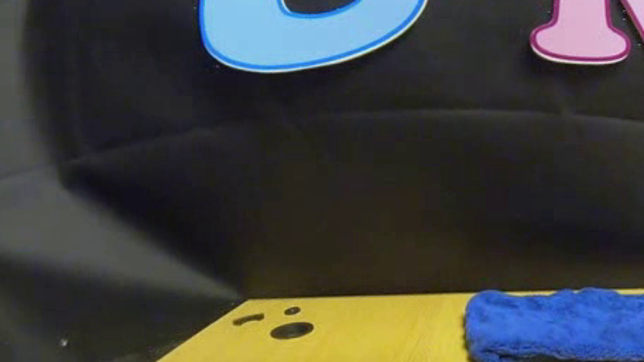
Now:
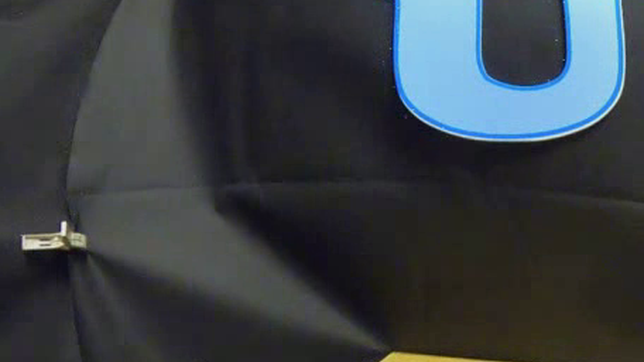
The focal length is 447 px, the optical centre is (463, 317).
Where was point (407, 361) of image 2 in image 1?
[257, 307]
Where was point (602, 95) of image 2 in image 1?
[405, 8]
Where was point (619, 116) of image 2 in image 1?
[427, 27]
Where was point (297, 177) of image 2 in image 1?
[128, 141]
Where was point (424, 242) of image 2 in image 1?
[245, 184]
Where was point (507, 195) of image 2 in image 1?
[317, 124]
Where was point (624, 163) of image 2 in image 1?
[436, 73]
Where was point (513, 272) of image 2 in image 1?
[336, 202]
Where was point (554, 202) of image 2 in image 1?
[365, 124]
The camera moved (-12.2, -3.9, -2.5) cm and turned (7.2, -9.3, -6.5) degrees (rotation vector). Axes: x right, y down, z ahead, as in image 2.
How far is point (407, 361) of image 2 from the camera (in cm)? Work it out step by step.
Match in image 1: (257, 307)
Lens distortion: too large to triangulate
Estimated depth: about 68.4 cm
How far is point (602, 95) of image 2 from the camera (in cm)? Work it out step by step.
Match in image 1: (405, 8)
Lens distortion: too large to triangulate
Estimated depth: about 45.9 cm
